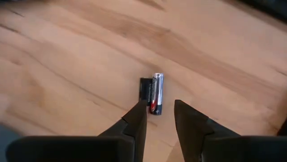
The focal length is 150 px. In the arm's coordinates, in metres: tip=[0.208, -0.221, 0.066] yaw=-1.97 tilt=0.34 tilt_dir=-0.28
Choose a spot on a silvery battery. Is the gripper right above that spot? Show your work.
Silvery battery: pixel (156, 94)
Where the gripper would land: (157, 97)
Offset right in the image ≈ 0.000 m
Offset up in the image ≈ 0.003 m
Image right, in the arm's axes = (cos(yaw), sin(yaw)) = (cos(-1.97), sin(-1.97)) = (-0.389, -0.921)
Image up, in the arm's axes = (-sin(yaw), cos(yaw)) = (0.921, -0.389)
Move = offset right × image right + offset up × image up = 0.000 × (-0.389, -0.921) + 0.003 × (0.921, -0.389) = (0.003, -0.001) m
Goal = tip + move = (0.208, -0.221) + (0.003, -0.001) = (0.211, -0.222) m
Distance to move = √(0.003² + (-0.001)²) = 0.003 m
Lined up (within 0.02 m)? 0.003 < 0.02, so yes
